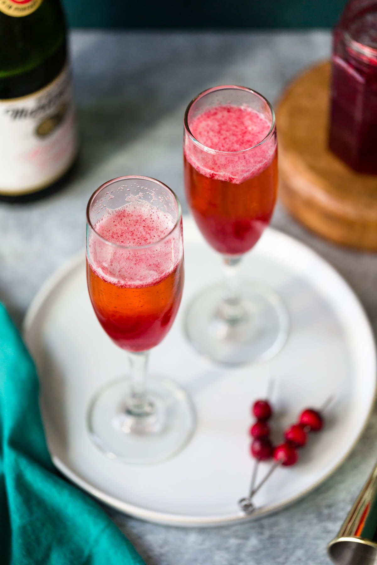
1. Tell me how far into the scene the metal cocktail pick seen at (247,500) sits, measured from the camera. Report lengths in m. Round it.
0.67 m
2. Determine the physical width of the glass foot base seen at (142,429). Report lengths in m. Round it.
0.06 m
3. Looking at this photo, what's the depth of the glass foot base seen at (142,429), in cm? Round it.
72 cm
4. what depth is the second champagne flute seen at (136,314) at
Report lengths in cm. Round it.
60 cm
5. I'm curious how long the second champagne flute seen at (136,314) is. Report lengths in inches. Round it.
7 in
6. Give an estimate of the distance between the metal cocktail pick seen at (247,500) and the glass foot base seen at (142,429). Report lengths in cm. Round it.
10 cm
